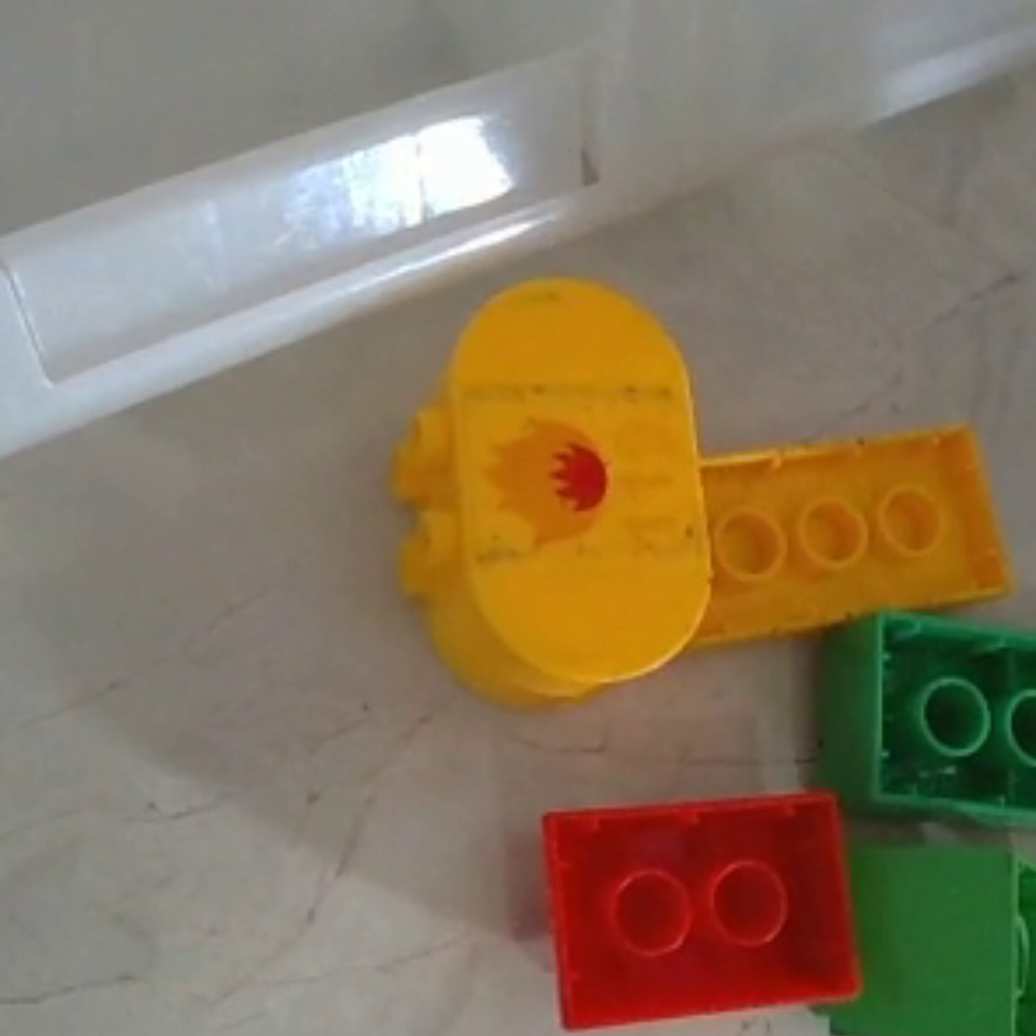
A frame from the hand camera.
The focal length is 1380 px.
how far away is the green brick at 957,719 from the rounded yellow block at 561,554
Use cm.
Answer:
Just about 7.7 cm.
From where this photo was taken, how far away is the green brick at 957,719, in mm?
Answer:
The depth is 230 mm.
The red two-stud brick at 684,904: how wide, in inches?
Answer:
About 1.2 in, judging by the image.
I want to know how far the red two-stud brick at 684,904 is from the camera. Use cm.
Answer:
It's 20.8 cm away.
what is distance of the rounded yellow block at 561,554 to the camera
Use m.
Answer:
I'd estimate 0.204 m.
